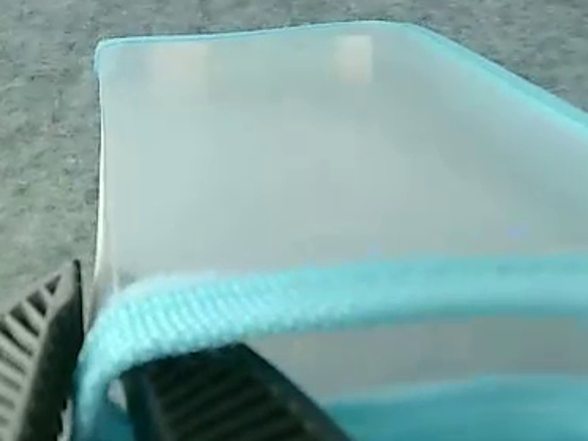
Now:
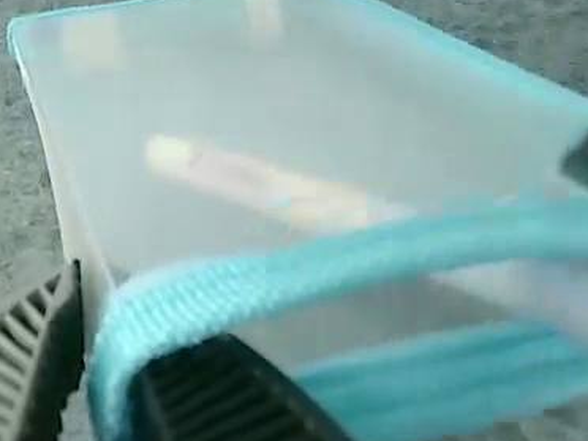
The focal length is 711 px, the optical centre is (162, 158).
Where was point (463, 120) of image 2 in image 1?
[504, 155]
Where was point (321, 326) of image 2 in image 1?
[361, 352]
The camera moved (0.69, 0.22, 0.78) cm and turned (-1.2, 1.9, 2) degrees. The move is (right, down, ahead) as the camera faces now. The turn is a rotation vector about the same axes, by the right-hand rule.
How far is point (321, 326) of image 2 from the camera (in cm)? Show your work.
In image 1: (361, 352)
Lens distortion: small
With the camera's turn undone = (361, 352) rotated by (1.2, -1.9, -2) degrees = (341, 328)
Shift in x = 341 - 321 = 20 px
Pixels from centre = 341 - 162 = 179 px
Depth = (focal length · move right - pixels from centre · move ahead) / shift = (711 · 0.69 - 179 · 0.78) / 20 = (490.59 - 139.62) / 20 = 350.97 / 20 = 17.5 cm
